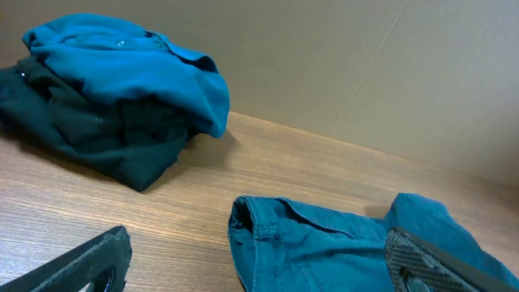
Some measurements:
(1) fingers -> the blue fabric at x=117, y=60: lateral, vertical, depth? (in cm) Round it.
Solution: left by 17 cm, then up by 3 cm, then forward by 26 cm
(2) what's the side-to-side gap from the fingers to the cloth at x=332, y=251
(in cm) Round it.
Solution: right by 8 cm
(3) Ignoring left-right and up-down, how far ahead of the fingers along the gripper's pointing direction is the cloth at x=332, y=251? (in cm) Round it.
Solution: 15 cm
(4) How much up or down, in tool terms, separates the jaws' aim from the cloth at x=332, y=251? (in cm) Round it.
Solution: down by 17 cm
